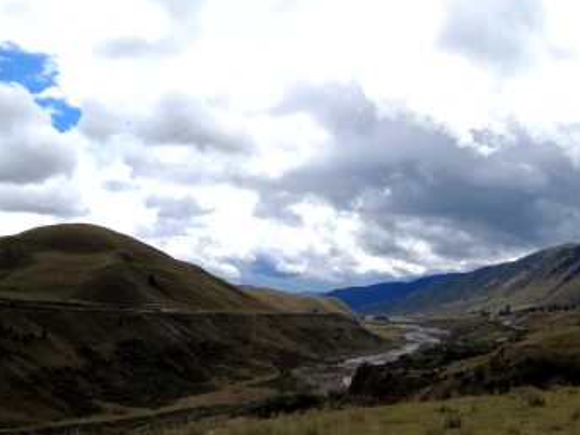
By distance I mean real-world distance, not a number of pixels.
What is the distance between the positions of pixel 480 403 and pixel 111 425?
48698 millimetres

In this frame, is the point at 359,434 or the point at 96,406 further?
the point at 96,406

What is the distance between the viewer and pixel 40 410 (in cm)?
7526

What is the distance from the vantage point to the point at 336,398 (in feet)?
185

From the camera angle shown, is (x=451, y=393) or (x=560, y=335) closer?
(x=451, y=393)

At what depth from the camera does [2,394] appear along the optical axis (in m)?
74.6

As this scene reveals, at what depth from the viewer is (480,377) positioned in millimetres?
48662

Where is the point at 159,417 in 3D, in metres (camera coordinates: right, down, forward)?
(-11.82, 18.29, 75.32)

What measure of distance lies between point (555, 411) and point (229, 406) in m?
53.8

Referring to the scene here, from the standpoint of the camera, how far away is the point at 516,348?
214ft

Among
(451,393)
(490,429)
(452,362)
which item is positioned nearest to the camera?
(490,429)

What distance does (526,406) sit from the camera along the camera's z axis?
85.1 feet

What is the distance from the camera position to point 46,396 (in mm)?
78866

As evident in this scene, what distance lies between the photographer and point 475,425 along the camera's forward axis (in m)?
21.9

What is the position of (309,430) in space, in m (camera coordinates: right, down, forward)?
(0.55, 5.72, 21.67)

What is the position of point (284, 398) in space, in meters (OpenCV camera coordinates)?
(-0.30, 11.29, 50.59)

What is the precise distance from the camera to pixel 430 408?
91.5 feet

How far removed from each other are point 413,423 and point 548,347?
44.9 meters

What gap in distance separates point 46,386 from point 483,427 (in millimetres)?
67724

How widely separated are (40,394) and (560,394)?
60409 mm

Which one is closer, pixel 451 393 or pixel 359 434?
pixel 359 434

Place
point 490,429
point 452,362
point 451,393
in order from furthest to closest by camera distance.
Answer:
point 452,362, point 451,393, point 490,429

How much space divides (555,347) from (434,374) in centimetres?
1140
